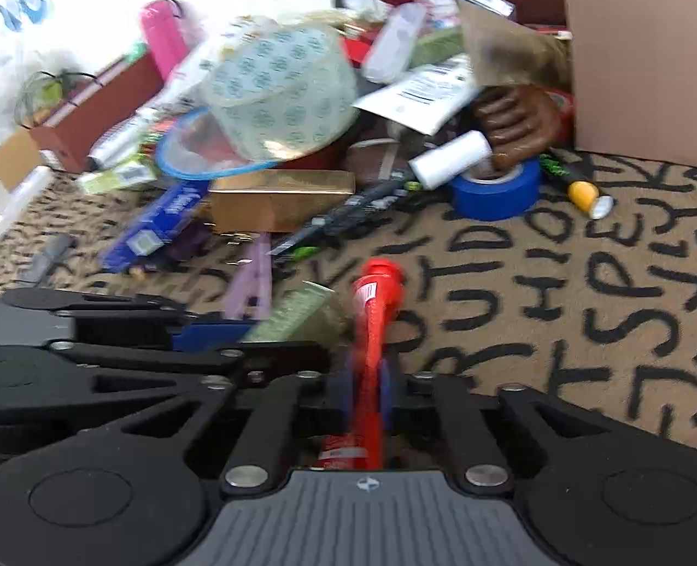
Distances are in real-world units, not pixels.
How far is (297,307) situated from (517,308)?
0.10 meters

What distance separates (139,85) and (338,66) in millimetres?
600

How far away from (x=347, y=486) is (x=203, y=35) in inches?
30.92

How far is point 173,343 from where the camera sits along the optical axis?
6.78 inches

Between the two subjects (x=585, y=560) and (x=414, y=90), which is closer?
(x=585, y=560)

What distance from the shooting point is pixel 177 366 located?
0.395 feet

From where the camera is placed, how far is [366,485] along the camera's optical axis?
56 millimetres

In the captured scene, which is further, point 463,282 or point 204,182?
point 204,182

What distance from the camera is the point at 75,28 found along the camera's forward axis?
28.42 inches

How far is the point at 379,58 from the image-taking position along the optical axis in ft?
0.84

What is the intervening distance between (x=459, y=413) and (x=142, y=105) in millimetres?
766

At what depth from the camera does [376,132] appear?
250 mm

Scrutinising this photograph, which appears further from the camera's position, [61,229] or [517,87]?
[61,229]

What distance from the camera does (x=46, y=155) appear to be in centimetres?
61.3

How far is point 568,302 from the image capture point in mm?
162

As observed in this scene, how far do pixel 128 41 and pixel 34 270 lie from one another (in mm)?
627

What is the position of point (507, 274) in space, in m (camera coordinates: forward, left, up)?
(0.184, -0.075, 0.004)

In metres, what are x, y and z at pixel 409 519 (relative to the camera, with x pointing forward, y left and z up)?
(0.049, -0.008, -0.033)

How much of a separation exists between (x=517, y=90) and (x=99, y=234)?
1.314ft

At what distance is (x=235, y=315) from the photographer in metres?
0.22

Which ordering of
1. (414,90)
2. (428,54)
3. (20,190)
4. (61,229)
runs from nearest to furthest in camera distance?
(414,90) < (428,54) < (61,229) < (20,190)

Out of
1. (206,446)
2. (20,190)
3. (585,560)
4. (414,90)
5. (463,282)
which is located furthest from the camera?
(20,190)

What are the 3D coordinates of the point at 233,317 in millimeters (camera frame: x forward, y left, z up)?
(216, 63, -19)
